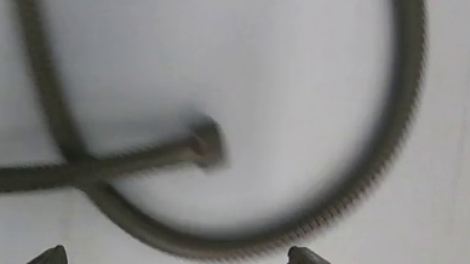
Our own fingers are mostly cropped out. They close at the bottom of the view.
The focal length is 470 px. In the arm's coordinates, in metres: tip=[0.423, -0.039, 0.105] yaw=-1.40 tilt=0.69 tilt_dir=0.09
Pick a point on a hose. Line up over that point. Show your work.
Hose: at (184, 244)
Spot straight below the gripper: (166, 201)
Offset right in the image ~ 0.009 m
Offset up in the image ~ -0.021 m
Image right, in the arm's axes = (cos(yaw), sin(yaw)) = (cos(-1.40), sin(-1.40)) = (0.170, -0.985)
Image up, in the arm's axes = (-sin(yaw), cos(yaw)) = (0.985, 0.170)
Move = offset right * image right + offset up * image up = 0.009 * (0.170, -0.985) + (-0.021) * (0.985, 0.170) = (-0.019, -0.012) m
Target = tip + move = (0.423, -0.039) + (-0.019, -0.012) = (0.404, -0.051) m
Length of the move = sqrt((-0.019)**2 + (-0.012)**2) = 0.022 m
Lined up before moving (within 0.02 m)? 0.022 >= 0.02, so no
